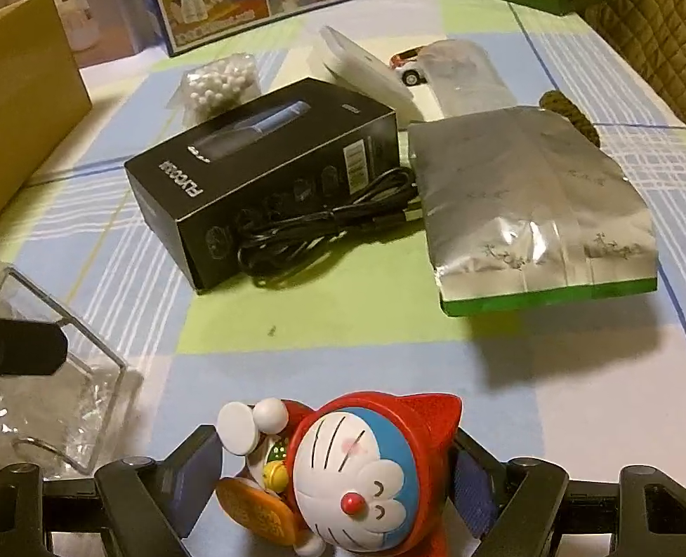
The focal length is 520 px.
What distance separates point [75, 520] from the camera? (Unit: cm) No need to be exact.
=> 8 centimeters.
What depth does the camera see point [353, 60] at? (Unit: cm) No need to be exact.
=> 30 centimeters.
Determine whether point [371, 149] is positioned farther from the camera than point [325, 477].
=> Yes.
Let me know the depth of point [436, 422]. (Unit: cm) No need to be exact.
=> 12 centimeters.
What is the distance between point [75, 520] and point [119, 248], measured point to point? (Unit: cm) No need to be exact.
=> 23 centimeters.
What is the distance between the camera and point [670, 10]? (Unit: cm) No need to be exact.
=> 57 centimeters.
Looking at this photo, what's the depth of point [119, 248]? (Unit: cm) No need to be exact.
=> 29 centimeters.
